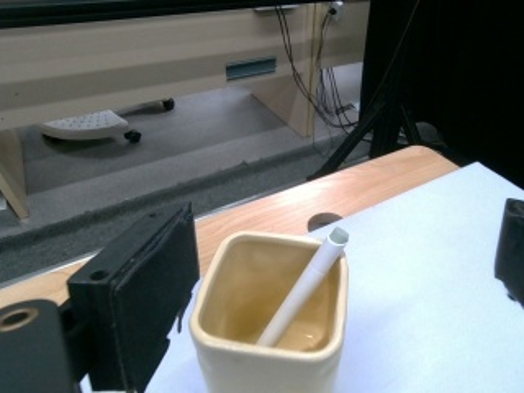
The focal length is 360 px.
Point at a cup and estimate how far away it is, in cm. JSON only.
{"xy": [261, 261], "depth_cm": 24.2}
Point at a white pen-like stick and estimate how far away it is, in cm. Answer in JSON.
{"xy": [329, 249], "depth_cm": 21.1}
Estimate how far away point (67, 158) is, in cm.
151.3
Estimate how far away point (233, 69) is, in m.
1.34
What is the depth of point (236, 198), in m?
1.38
